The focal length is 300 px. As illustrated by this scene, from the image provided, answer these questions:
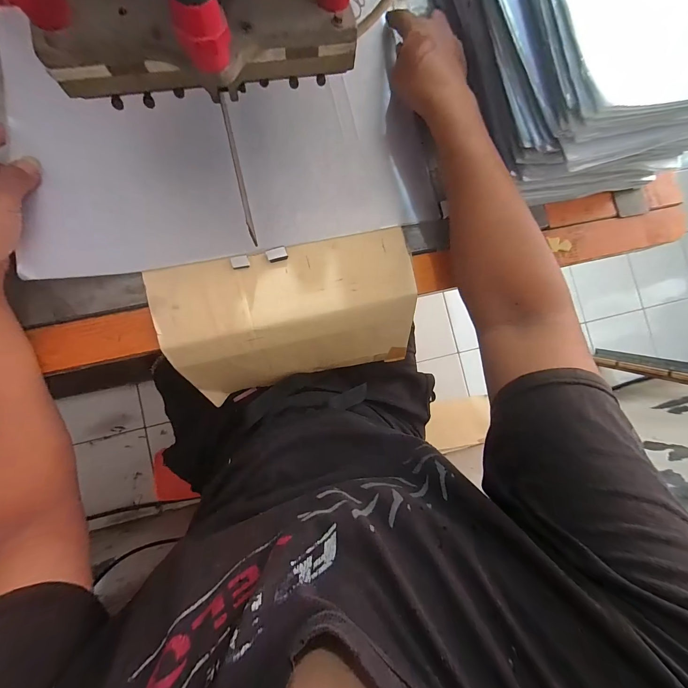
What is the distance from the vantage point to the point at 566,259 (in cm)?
40.7

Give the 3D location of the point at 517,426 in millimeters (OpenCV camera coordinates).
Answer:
(140, 67, 245)

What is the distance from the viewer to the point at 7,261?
0.296 m

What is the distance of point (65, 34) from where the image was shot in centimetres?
23.4

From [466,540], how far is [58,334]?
1.430ft

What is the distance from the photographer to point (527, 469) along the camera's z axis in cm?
22.6

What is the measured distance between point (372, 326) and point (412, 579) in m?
0.275

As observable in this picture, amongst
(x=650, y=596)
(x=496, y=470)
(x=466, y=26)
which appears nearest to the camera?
(x=650, y=596)

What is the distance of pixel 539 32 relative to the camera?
0.997 feet

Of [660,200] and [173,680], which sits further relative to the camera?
[660,200]

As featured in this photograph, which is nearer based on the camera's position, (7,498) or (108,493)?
(7,498)

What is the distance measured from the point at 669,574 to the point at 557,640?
6.7 cm

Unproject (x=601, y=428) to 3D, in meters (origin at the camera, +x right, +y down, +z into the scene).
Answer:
(0.179, 0.059, 0.211)

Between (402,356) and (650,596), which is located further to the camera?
(402,356)

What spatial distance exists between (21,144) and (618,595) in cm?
61.4

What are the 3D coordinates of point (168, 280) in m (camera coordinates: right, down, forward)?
(-0.198, -0.072, 0.342)

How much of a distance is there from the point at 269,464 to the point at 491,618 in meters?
0.238

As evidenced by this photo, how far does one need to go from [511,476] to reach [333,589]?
6.11 inches

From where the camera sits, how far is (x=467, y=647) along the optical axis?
0.517 ft

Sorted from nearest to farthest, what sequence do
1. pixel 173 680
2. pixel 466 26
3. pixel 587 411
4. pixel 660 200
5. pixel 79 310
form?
pixel 173 680
pixel 587 411
pixel 79 310
pixel 466 26
pixel 660 200

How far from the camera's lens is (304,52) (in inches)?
10.99

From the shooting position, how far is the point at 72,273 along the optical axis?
334 millimetres

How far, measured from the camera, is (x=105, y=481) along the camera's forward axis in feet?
3.480
